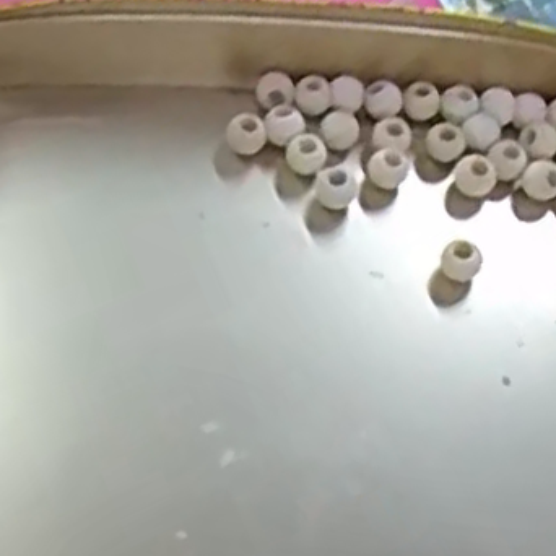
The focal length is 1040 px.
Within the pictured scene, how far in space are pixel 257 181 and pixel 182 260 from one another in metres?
0.05

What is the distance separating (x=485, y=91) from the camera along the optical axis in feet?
1.68

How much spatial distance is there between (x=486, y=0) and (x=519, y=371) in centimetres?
22.6

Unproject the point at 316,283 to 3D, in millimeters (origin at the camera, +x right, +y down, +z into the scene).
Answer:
(18, 2, 482)

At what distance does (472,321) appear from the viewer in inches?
18.67

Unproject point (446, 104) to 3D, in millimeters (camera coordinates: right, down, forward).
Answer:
(84, -86, 509)

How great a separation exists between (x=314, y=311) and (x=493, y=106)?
0.14 meters

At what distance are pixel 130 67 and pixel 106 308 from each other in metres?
0.12

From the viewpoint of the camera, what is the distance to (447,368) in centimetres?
46.6

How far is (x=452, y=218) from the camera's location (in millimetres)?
501

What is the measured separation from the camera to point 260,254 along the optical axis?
0.49m

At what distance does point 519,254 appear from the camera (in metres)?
0.49

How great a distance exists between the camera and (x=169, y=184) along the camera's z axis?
0.50 metres

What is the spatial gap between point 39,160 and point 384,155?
6.55 inches

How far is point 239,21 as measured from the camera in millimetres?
488

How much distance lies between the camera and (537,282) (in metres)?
0.49

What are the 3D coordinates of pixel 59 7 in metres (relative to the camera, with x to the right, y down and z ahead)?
(-0.101, -0.124, 0.470)

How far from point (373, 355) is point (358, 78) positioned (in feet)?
0.47
